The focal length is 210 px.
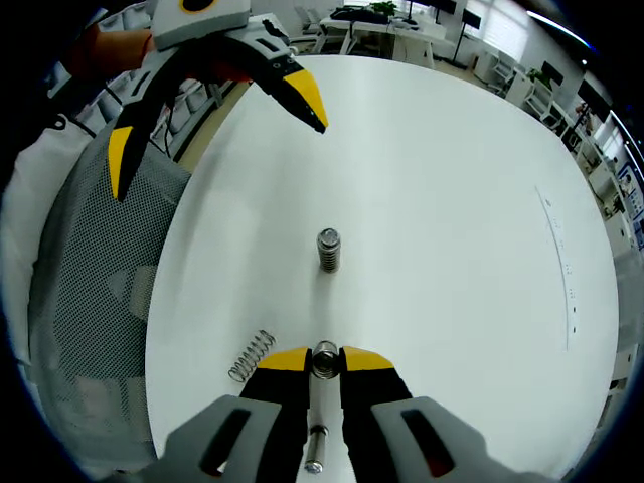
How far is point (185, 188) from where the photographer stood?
23.3cm

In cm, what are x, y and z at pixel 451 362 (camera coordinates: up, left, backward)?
(-10.4, -11.5, -15.0)

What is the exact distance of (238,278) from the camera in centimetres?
18.6

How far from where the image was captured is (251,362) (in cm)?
15.4

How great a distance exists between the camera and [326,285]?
183 mm

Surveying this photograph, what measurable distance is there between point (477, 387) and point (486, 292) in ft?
0.33

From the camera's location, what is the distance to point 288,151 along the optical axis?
0.812 ft

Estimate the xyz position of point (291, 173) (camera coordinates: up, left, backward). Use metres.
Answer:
(0.088, 0.040, -0.232)

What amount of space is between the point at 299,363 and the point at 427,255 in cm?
16.0

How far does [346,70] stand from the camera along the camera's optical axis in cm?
36.4

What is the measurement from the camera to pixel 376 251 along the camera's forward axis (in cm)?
19.4

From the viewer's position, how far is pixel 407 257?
19.1 cm

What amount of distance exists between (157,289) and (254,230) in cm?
13.6

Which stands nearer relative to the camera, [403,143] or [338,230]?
[338,230]

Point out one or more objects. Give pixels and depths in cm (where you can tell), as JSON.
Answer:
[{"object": "loose spring", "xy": [250, 354], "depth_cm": 15.8}, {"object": "grey mesh chair", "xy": [102, 303]}, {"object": "bare metal pin", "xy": [314, 443]}]

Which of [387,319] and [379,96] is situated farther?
[379,96]

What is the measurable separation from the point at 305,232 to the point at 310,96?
0.12m

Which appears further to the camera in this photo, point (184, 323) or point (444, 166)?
point (444, 166)
